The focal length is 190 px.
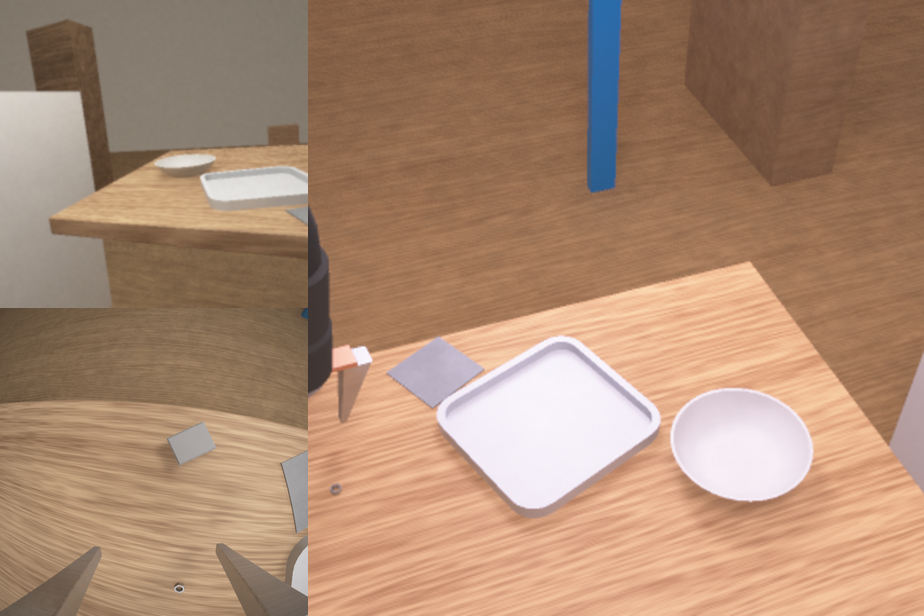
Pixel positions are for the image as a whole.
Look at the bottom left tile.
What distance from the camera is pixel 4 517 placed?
0.641ft

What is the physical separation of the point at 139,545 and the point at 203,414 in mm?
133

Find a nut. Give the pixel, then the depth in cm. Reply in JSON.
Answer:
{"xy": [179, 589], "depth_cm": 15.5}

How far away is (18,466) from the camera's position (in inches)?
7.48

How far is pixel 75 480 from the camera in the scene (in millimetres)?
176

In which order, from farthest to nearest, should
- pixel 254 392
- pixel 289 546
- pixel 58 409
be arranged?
pixel 254 392 > pixel 58 409 > pixel 289 546

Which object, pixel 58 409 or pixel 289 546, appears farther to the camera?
pixel 58 409

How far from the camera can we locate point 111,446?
17.0cm

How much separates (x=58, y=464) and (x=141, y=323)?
3.527ft

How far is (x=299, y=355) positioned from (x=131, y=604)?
1.297 metres

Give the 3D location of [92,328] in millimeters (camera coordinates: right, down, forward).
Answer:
(-393, -843, 936)

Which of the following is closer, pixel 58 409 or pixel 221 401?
pixel 58 409

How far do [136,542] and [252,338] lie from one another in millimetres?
1131

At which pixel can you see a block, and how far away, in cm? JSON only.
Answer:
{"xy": [191, 443], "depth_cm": 14.3}

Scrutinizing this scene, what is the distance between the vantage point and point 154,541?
0.532 ft

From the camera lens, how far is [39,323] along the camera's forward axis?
3.367 feet

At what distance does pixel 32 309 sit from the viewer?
1.064 m

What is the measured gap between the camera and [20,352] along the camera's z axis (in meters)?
1.042

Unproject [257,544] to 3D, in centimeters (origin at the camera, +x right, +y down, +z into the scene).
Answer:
(9.8, 7.8, 14.7)
